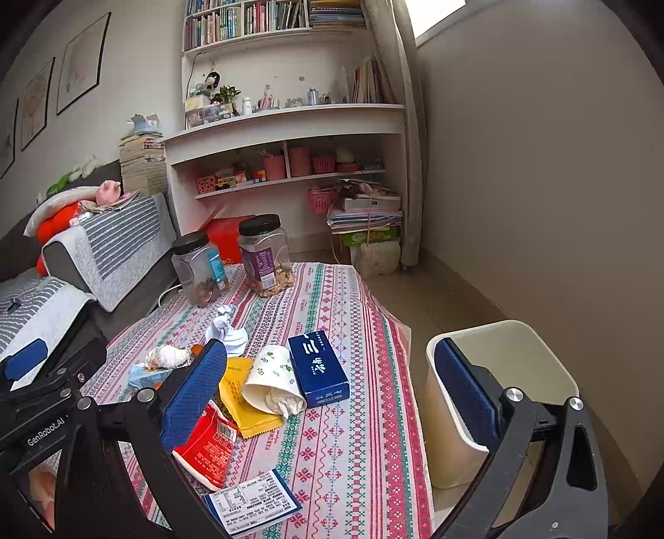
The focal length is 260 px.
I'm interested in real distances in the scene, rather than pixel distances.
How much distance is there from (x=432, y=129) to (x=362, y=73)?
1.454 ft

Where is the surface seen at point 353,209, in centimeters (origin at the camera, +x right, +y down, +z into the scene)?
(8.9, -25.7, 105.0)

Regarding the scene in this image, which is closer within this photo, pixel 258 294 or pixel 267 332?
pixel 267 332

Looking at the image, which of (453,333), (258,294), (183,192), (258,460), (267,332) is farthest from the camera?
(183,192)

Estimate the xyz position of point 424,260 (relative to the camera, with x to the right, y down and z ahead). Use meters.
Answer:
(0.437, -0.051, 1.162)

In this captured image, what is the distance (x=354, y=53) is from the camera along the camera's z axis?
1.047 meters

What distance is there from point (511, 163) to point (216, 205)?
1.350 metres

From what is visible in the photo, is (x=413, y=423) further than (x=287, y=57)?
No

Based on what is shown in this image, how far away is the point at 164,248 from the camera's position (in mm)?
1088

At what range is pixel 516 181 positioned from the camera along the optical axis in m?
0.545

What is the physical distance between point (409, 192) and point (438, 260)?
32.1 cm

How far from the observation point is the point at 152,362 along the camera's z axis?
1.038 ft

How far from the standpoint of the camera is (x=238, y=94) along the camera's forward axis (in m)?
1.061

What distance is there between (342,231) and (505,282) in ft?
2.192

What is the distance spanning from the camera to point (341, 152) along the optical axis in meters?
1.133

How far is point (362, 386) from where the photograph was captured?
0.325 meters

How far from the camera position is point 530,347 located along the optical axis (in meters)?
0.345
